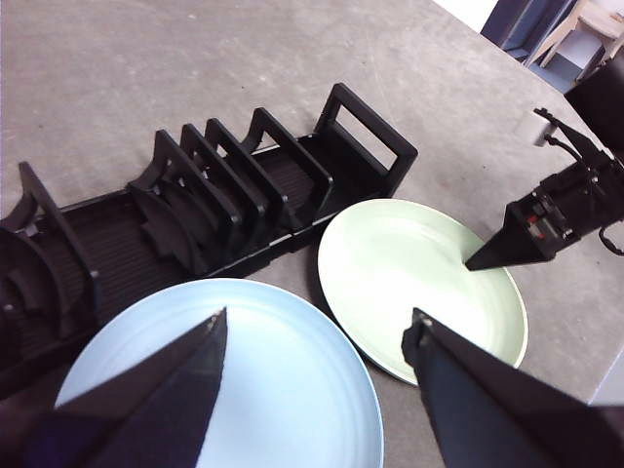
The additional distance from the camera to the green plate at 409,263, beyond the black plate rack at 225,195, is 10 cm.
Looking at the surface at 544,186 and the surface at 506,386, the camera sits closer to the surface at 506,386.
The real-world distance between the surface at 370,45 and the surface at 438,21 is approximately 25 cm.
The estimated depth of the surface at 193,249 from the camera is 35 cm.
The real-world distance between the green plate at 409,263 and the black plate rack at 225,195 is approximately 20 cm.
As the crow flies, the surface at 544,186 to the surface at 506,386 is 37 cm.
